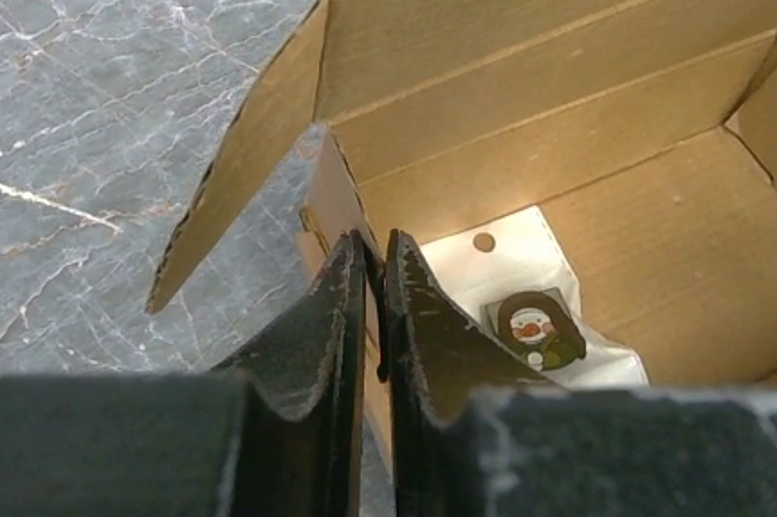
| end effector tip to the dark sticker at column 536, row 325 distance | 101 mm |
